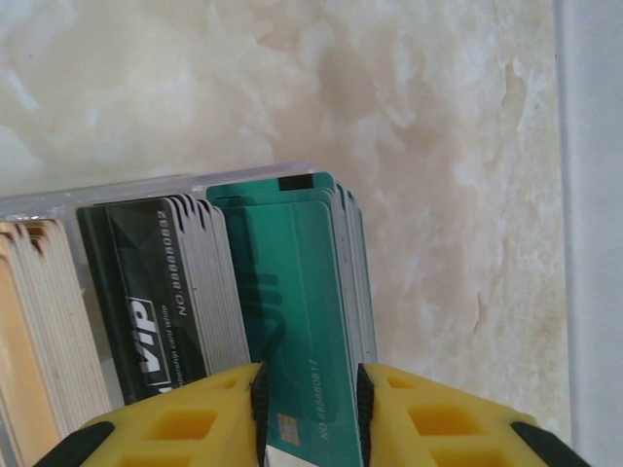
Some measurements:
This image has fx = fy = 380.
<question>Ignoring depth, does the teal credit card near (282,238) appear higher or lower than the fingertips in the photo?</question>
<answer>Higher</answer>
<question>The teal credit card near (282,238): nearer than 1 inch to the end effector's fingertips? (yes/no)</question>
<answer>No</answer>
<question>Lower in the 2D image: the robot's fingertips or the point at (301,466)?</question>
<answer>The point at (301,466)</answer>
